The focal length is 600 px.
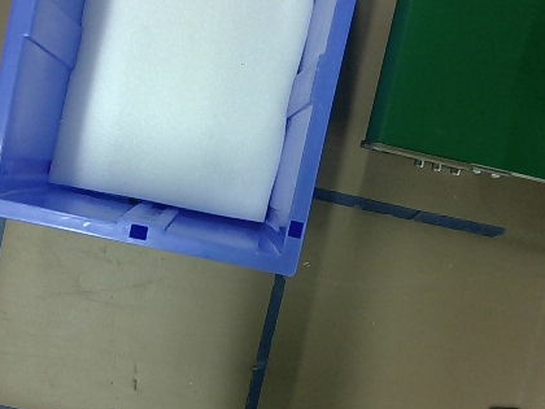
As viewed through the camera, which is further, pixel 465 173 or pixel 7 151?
pixel 465 173

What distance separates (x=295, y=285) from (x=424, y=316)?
4.63 inches

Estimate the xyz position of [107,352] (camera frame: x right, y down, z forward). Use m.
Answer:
(-0.141, 0.126, 0.506)

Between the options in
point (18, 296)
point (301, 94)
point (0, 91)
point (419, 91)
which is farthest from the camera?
point (18, 296)

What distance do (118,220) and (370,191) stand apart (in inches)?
9.05

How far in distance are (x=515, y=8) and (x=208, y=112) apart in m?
0.24

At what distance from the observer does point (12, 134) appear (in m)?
0.37

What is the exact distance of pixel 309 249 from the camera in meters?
0.52

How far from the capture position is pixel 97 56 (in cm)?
46.1

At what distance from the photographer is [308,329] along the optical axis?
20.48 inches

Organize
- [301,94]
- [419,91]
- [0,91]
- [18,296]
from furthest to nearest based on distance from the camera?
1. [18,296]
2. [419,91]
3. [301,94]
4. [0,91]

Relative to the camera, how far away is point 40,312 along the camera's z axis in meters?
0.50

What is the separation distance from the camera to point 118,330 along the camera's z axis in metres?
0.51

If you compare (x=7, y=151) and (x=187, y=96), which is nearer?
(x=7, y=151)

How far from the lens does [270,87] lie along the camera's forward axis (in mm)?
475

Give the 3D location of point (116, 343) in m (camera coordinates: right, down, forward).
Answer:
(-0.133, 0.118, 0.506)

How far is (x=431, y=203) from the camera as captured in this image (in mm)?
523

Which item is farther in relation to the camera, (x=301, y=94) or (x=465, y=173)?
(x=465, y=173)

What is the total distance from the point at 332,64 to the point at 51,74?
196mm

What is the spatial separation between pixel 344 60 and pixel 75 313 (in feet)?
1.02

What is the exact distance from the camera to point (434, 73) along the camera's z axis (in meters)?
0.45

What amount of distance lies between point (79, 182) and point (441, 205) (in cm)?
30.3

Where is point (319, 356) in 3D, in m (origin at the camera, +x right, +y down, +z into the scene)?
(0.041, 0.132, 0.523)
